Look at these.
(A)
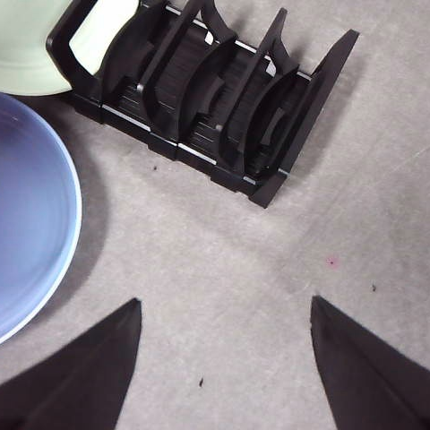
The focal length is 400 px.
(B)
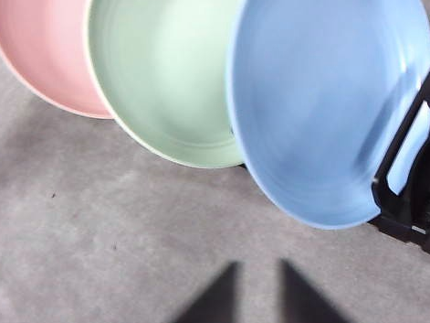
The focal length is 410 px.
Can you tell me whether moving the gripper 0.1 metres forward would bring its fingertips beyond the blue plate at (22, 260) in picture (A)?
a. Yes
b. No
b.
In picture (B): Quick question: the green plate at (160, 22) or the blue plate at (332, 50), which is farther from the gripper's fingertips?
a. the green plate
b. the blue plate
a.
